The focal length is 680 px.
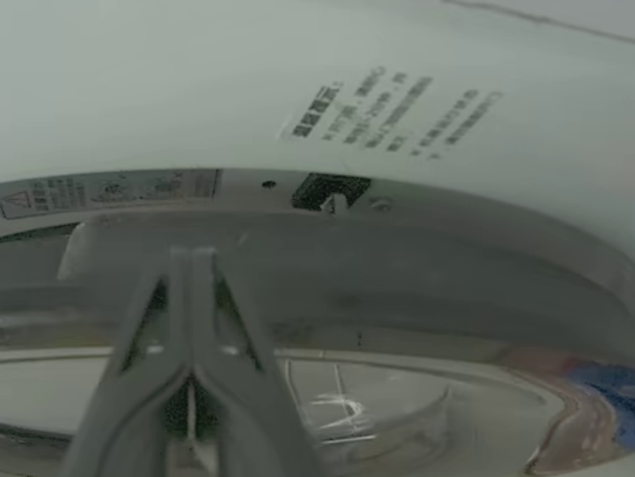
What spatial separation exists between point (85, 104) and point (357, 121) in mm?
75

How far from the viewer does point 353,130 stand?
0.641 feet

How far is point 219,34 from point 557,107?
9.8 cm

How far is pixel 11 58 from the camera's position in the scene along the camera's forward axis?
15.1 centimetres

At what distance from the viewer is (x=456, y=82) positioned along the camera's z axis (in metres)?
0.184

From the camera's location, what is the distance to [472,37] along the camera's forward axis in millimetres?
172

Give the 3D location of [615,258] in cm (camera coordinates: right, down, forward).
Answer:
(11.3, 0.7, 28.8)

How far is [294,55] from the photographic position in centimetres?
16.7

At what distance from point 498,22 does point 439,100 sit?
1.01 inches

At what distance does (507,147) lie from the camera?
21.4 cm

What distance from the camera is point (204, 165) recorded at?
0.198 m

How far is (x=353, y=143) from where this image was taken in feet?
0.657

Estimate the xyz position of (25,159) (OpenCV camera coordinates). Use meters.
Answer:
(-0.084, -0.023, 0.183)

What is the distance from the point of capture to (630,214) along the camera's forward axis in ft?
0.858

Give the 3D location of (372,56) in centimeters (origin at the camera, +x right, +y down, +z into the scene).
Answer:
(1.3, -4.5, 17.2)
